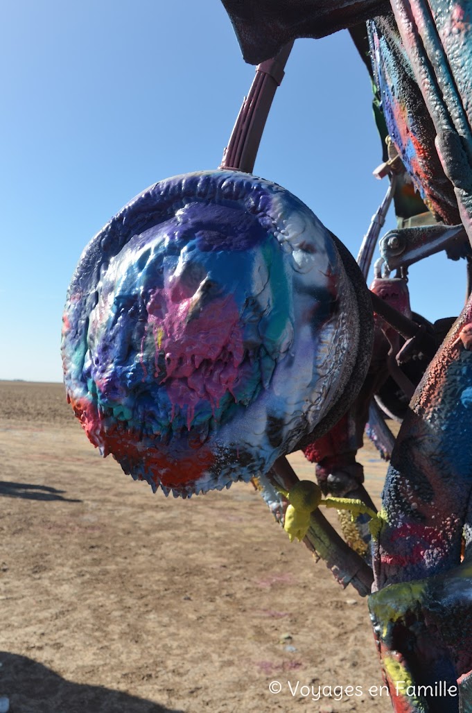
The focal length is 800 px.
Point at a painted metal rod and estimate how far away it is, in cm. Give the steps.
Pixel: (329, 541)
Edges: (275, 461), (366, 594)
Size in pixels = √((366 - 275)² + (594 - 461)²) = 161 px
Real size ≈ 20.0 cm
Depth = focal length · real size / size in pixels = 800 · 20.0 / 161 = 99.4 cm
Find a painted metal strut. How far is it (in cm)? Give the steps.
Pixel: (255, 114)
Edges: (232, 170), (288, 43)
Size in pixels = √((288 - 232)² + (170 - 43)²) = 139 px
Real size ≈ 18.0 cm
Depth = focal length · real size / size in pixels = 800 · 18.0 / 139 = 103.6 cm
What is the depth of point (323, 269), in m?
0.773
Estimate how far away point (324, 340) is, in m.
0.773
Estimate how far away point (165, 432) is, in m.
0.769
